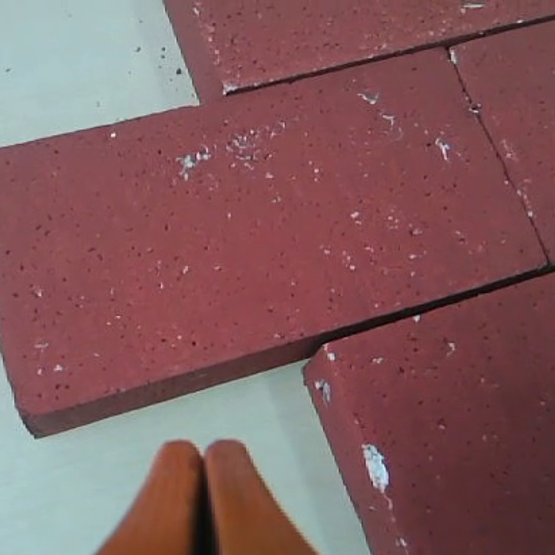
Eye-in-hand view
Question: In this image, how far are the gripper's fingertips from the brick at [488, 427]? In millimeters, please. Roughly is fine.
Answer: 199 mm

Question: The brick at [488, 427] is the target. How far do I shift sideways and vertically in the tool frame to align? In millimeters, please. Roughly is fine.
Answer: right 115 mm, down 71 mm

